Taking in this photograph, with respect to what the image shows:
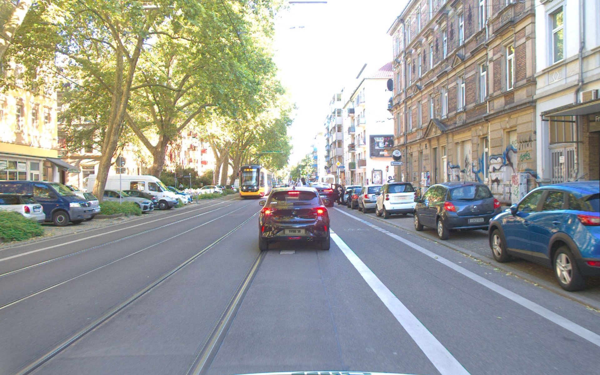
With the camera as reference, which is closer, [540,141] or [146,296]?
[146,296]

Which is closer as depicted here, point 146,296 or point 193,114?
point 146,296

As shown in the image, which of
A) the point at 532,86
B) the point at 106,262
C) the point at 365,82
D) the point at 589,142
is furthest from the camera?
the point at 365,82

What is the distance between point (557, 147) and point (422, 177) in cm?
1807

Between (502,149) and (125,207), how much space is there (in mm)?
20155

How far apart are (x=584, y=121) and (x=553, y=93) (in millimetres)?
2230

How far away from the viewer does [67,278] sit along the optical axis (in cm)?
873

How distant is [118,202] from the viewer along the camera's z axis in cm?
2974

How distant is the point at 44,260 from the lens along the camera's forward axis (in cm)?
1108

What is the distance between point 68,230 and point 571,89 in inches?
794

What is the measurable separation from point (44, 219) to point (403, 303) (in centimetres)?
1862

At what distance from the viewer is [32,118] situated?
43.0m

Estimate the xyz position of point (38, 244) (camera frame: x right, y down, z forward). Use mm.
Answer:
(-8278, 1766, 15662)

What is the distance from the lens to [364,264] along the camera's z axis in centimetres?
982

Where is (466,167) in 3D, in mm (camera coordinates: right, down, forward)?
(9793, -985, 30559)

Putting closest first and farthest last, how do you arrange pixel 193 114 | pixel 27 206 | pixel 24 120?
1. pixel 27 206
2. pixel 24 120
3. pixel 193 114

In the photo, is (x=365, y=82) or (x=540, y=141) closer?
(x=540, y=141)

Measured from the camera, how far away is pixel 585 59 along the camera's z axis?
17853mm

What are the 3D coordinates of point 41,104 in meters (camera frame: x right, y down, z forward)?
(-23.22, -6.68, 44.48)

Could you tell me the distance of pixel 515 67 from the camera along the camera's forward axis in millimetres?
22866

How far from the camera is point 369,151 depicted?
65.4m

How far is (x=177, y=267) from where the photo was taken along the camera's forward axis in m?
9.68

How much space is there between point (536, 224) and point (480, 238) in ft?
16.5
